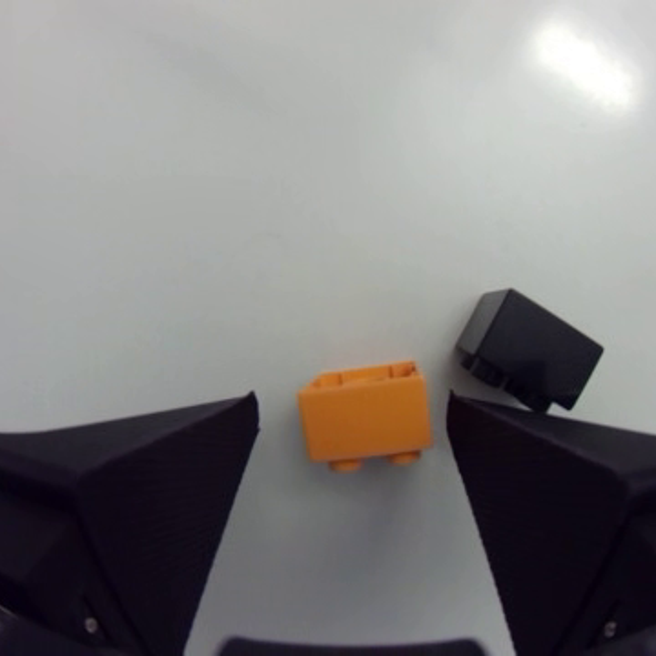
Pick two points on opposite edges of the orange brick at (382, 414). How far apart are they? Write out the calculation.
Actual size ≈ 3.2 cm
Opposite edges: (301, 427), (429, 407)
Apparent size = √((429 - 301)² + (427 - 407)²) = 130 px
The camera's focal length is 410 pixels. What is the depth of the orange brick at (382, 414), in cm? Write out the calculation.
Distance = focal length · actual size / apparent size = 410 · 3.2 / 130 = 10.1 cm
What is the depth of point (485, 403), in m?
0.097
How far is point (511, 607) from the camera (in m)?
0.062
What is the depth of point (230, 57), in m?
0.139
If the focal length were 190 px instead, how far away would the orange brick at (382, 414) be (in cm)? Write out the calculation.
Distance = focal length · actual size / apparent size = 190 · 3.2 / 130 = 4.7 cm
